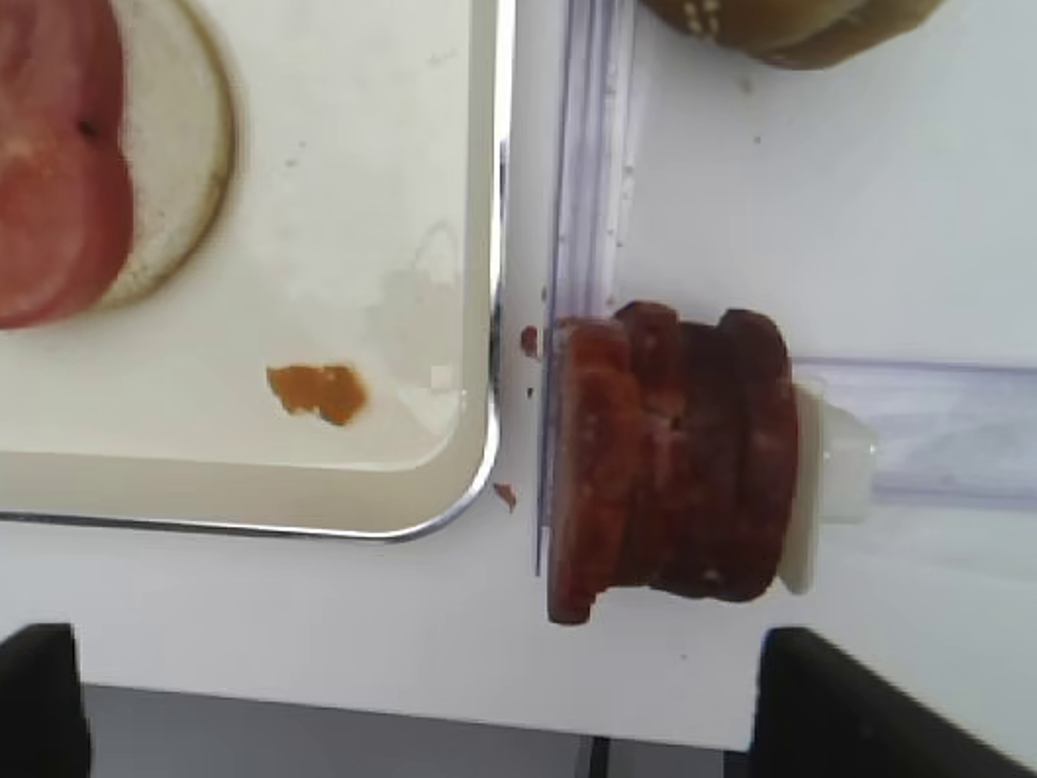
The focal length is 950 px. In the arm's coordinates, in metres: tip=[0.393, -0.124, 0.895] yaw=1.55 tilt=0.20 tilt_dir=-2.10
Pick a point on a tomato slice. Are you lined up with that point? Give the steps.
Tomato slice: at (8, 210)
Where the gripper would land: (496, 453)
Error right in the picture ≈ -0.113 m
Error up in the picture ≈ 0.053 m
Picture right, in the arm's axes = (cos(yaw), sin(yaw)) = (cos(1.55), sin(1.55)) = (0.021, 1.000)
Picture up, in the arm's axes = (-sin(yaw), cos(yaw)) = (-1.000, 0.021)
Move = error right × picture right + error up × picture up = -0.113 × (0.021, 1.000) + 0.053 × (-1.000, 0.021) = (-0.055, -0.112) m
New position = tip + move = (0.393, -0.124) + (-0.055, -0.112) = (0.338, -0.236) m
Length of the move = √((-0.055)² + (-0.112)²) = 0.125 m
Lined up (within 0.02 m)? 0.125 ≥ 0.02, so no
